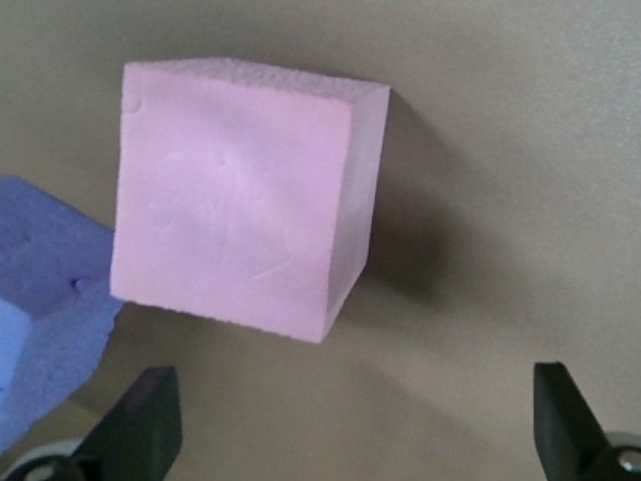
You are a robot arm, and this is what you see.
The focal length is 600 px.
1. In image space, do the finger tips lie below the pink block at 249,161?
yes
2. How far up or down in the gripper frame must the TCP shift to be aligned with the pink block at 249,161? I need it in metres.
0.059 up
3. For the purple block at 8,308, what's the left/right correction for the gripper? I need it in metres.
0.097 left
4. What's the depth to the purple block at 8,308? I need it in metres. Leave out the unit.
0.166
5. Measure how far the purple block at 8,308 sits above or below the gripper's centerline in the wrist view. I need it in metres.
0.016 up
